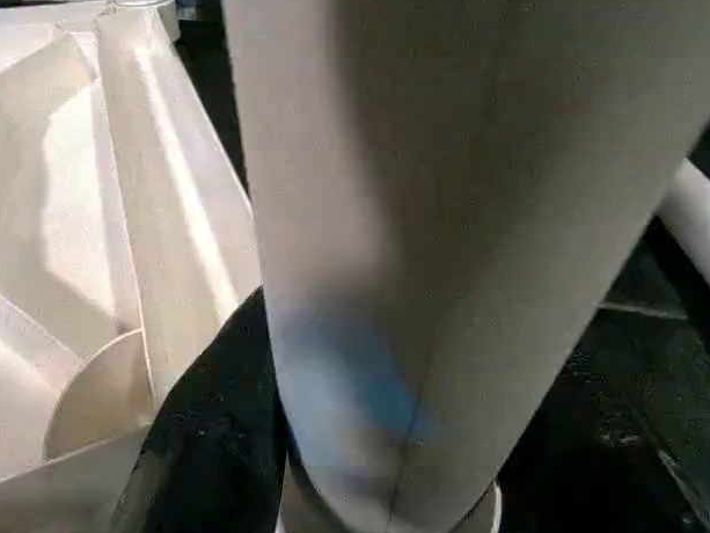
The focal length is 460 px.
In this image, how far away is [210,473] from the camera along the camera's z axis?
63mm

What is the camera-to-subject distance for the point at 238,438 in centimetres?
6.8

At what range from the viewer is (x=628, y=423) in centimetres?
6.8

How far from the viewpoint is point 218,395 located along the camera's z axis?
7.1cm

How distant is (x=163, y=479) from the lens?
6.1 centimetres

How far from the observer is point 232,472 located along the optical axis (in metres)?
0.065

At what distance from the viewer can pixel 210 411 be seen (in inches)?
2.69

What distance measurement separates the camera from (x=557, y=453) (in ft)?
0.227
